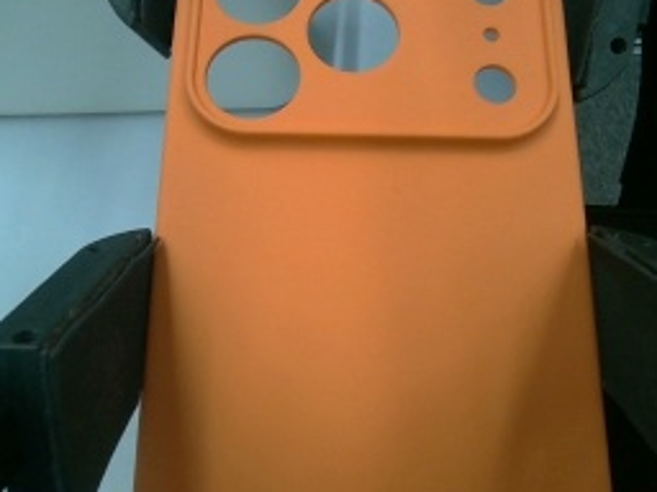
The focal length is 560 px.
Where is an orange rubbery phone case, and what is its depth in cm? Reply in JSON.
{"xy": [373, 403], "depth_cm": 7.9}
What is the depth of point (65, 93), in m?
0.292
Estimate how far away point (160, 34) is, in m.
0.128
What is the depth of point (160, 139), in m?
0.297
